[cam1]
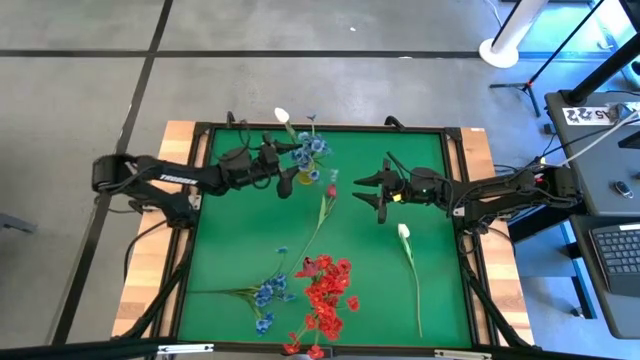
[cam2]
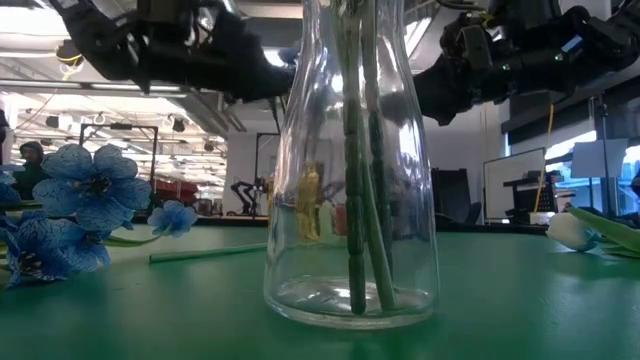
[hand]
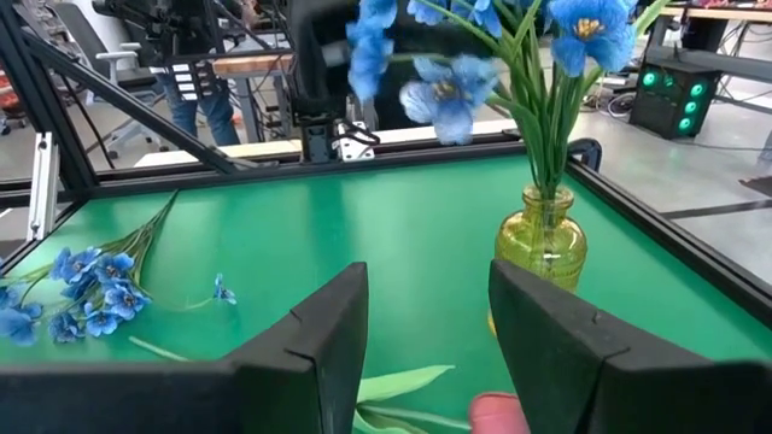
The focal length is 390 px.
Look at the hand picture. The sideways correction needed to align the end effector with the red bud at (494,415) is 6 cm right.
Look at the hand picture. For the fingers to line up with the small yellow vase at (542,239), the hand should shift 7 cm right.
